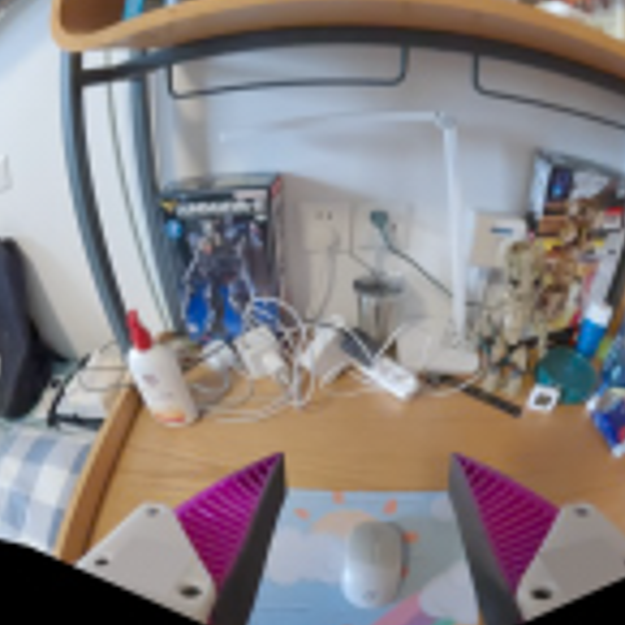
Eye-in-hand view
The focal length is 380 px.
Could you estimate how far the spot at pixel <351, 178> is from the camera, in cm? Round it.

57 centimetres

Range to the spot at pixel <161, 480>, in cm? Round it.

47 centimetres

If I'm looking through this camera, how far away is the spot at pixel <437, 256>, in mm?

627 millimetres

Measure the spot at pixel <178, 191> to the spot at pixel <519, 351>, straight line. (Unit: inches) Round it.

23 inches

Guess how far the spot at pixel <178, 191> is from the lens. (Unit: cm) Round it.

54 centimetres

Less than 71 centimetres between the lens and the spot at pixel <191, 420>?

Yes

